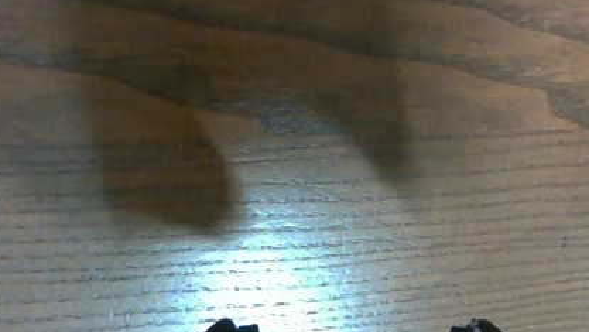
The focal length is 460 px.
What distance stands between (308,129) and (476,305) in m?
0.078

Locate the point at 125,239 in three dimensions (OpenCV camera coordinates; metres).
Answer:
(-0.040, 0.018, 0.115)

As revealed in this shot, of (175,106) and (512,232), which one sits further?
(512,232)

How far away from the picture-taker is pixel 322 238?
0.402ft

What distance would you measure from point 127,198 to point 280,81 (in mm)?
45

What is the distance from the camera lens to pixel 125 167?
0.111m

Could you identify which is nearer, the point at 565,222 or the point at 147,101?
the point at 147,101

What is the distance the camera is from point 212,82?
0.109 meters

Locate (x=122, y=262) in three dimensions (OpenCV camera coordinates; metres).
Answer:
(-0.041, 0.023, 0.117)

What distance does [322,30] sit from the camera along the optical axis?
0.356 feet

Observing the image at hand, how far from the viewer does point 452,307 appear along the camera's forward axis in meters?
0.135

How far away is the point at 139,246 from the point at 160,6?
56 millimetres

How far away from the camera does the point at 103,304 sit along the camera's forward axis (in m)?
0.119

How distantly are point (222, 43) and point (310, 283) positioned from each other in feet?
0.216

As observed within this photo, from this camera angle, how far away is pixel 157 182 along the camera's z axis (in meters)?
0.113

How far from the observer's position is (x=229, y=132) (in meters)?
0.112

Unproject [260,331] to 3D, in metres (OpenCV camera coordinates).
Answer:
(-0.009, 0.046, 0.127)

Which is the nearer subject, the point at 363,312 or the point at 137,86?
the point at 137,86

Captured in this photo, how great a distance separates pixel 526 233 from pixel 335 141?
0.068 meters

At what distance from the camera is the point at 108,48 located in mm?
104

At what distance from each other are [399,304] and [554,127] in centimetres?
6.8
